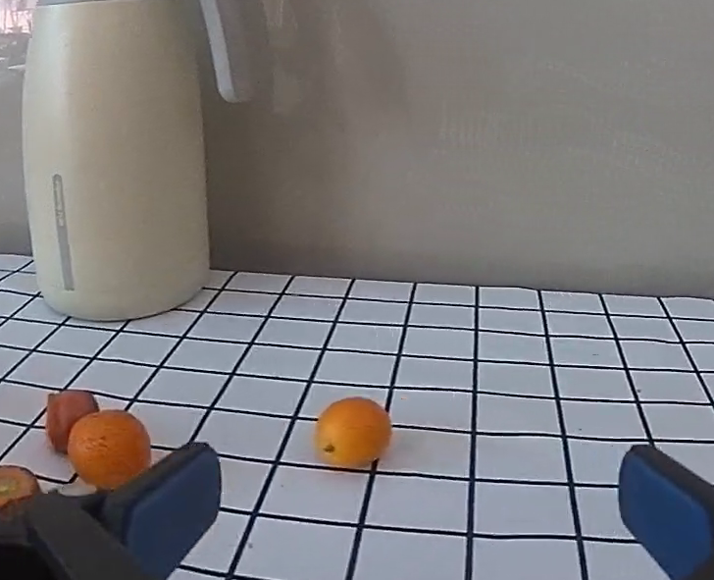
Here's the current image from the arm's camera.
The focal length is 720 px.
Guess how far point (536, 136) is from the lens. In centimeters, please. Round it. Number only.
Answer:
53
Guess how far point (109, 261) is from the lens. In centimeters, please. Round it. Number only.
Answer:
47
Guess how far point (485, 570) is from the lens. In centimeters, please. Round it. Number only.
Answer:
28
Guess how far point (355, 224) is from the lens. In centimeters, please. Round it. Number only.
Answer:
58
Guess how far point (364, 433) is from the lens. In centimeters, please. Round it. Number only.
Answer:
33
